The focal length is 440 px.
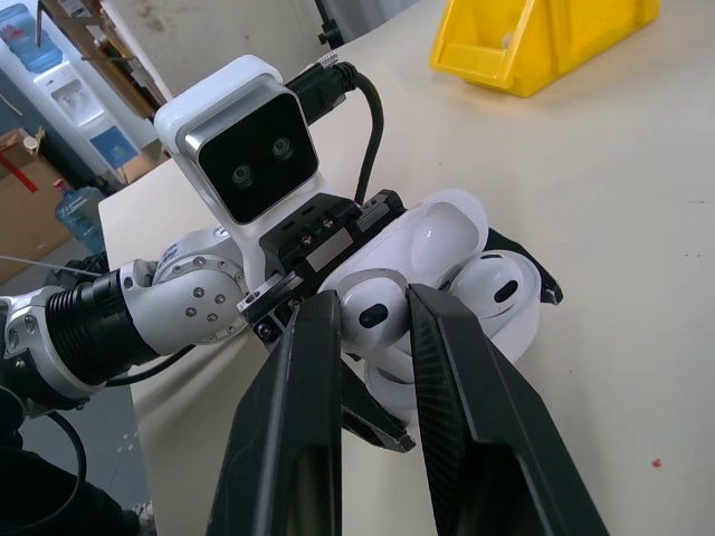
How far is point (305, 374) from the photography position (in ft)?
0.218

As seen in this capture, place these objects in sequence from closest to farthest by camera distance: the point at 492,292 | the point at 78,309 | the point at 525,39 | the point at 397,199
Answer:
the point at 492,292 < the point at 397,199 < the point at 78,309 < the point at 525,39

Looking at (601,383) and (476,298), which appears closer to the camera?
(476,298)

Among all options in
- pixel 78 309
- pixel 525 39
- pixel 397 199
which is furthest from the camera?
pixel 525 39

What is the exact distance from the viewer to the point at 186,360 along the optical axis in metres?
0.305

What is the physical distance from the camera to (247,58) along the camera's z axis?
15.9cm

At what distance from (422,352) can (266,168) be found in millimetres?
98

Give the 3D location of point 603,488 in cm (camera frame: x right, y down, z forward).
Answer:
(8.8, 7.8, 15.5)

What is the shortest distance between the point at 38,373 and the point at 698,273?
32.4cm

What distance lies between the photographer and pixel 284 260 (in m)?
0.157

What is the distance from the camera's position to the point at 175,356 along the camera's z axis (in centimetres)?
30.3

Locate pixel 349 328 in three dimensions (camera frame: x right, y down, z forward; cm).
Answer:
(-0.1, 1.4, 10.1)

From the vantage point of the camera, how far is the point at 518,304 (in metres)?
0.123

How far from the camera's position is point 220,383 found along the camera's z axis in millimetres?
278

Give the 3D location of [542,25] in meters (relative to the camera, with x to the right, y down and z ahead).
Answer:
(0.139, -0.179, 0.325)

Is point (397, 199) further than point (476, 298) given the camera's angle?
Yes

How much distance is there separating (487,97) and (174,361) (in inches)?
13.33

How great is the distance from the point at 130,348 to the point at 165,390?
62 mm

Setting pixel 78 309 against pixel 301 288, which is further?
pixel 78 309

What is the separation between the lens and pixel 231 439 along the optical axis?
6.3cm

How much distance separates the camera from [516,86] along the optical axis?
35.6 centimetres

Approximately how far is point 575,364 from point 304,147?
0.145 m

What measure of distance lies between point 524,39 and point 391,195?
0.238 m
